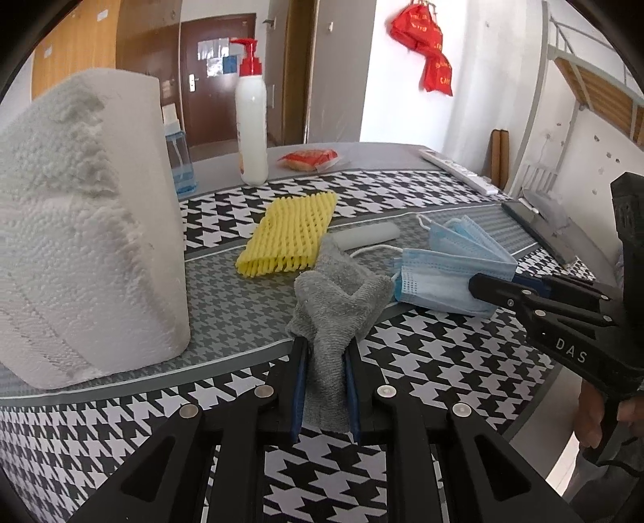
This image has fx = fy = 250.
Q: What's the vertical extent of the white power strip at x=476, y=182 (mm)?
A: 21 millimeters.
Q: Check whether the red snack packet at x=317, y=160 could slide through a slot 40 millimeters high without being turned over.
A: Yes.
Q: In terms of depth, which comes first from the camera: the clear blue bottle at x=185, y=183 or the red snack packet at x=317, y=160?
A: The clear blue bottle.
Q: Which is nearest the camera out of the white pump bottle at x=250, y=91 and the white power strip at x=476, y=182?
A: The white pump bottle.
